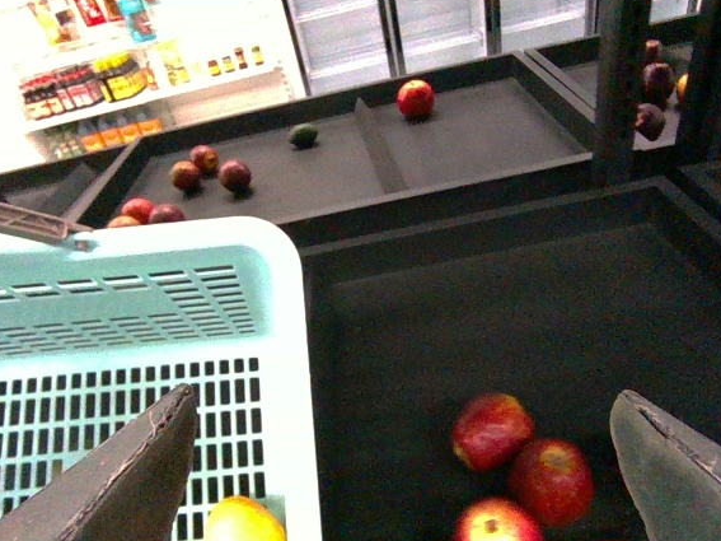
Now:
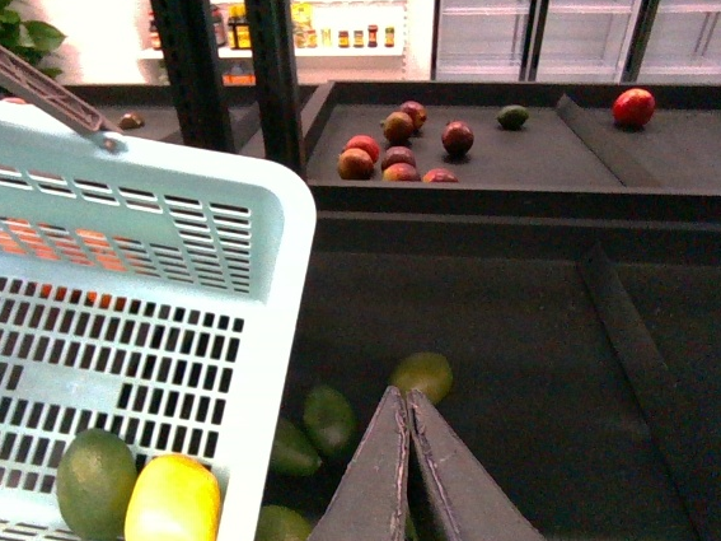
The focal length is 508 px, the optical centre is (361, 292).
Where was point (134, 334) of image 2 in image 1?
[157, 400]
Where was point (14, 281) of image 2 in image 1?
[29, 381]
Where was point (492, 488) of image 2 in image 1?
on the gripper
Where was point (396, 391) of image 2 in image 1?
on the gripper
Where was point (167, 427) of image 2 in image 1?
[213, 480]
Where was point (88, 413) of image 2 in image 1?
hidden
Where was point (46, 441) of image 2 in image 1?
hidden
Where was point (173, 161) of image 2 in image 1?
[147, 242]
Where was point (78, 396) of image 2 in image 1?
hidden
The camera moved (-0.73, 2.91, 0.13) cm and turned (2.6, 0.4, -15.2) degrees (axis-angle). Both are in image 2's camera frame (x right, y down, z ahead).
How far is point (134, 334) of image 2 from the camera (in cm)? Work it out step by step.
Match in image 1: (157, 400)
Lens distortion: small
With the camera's turn undone = (157, 400) rotated by (-2.6, -0.4, 15.2) degrees = (127, 366)
Shift in y = 366 - 334 = 32 px
Pixels from centre = 366 - 292 = 74 px
Depth = (focal length * move down - pixels from centre * move ahead) / shift = (508 * 2.91 - 74 * 0.13) / 32 = (1478.28 - 9.62) / 32 = 1468.66 / 32 = 45.9 cm
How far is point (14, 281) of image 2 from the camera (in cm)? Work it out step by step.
Match in image 1: (29, 381)
Lens distortion: small
With the camera's turn undone = (29, 381) rotated by (-2.6, -0.4, 15.2) degrees = (7, 313)
Shift in y = 313 - 281 = 32 px
Pixels from centre = 313 - 292 = 21 px
Depth = (focal length * move down - pixels from centre * move ahead) / shift = (508 * 2.91 - 21 * 0.13) / 32 = (1478.28 - 2.73) / 32 = 1475.55 / 32 = 46.1 cm
